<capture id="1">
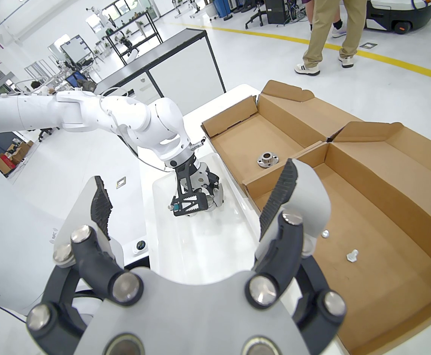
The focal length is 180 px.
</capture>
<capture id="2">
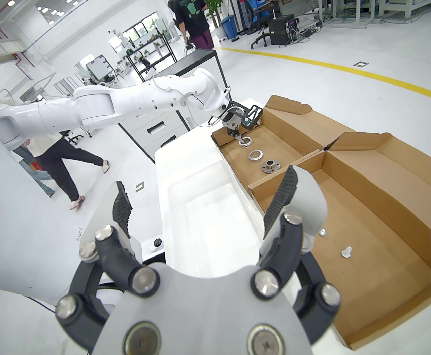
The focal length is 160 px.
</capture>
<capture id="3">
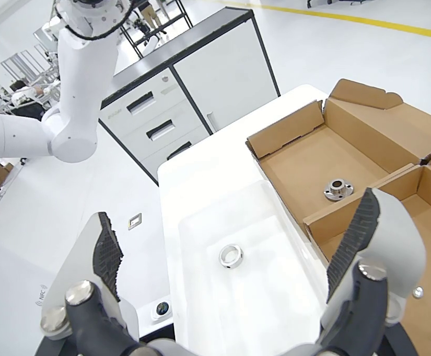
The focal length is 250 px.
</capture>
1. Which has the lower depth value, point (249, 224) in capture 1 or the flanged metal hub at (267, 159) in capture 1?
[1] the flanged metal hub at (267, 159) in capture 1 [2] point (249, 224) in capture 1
[2] point (249, 224) in capture 1
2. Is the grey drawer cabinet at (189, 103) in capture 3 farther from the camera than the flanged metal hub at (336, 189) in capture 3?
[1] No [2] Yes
[2] Yes
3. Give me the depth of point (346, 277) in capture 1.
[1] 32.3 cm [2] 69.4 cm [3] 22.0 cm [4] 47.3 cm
[1] 32.3 cm
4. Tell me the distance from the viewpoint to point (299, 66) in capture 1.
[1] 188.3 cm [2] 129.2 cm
[1] 188.3 cm
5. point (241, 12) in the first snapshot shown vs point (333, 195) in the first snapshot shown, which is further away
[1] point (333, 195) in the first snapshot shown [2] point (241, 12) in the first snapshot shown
[2] point (241, 12) in the first snapshot shown
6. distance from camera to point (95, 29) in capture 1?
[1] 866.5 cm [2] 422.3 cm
[2] 422.3 cm
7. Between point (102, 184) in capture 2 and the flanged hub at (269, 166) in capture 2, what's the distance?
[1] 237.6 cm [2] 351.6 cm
[1] 237.6 cm
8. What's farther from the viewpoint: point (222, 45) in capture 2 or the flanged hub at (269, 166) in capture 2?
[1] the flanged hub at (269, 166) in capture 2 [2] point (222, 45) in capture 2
[2] point (222, 45) in capture 2
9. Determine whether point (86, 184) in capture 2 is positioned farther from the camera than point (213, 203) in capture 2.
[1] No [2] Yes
[2] Yes
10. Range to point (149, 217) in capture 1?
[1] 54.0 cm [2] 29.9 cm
[1] 54.0 cm
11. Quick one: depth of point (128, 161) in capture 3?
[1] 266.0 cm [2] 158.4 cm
[1] 266.0 cm
